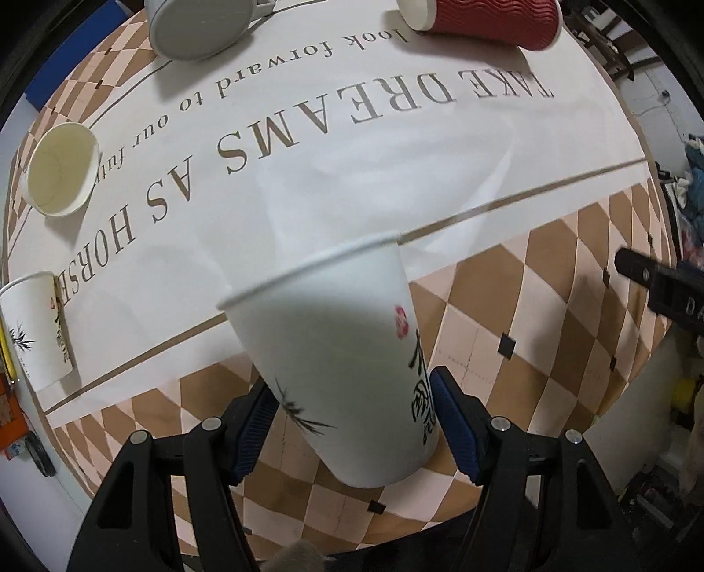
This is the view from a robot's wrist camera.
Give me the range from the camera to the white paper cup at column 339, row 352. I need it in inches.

2.8in

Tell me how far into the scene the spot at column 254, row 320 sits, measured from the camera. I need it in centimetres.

6.9cm

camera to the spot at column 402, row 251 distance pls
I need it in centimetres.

12.9cm

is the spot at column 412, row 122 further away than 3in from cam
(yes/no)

yes

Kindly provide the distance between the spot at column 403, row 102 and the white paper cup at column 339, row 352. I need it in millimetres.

141mm

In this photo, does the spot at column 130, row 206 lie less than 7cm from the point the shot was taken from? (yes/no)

no

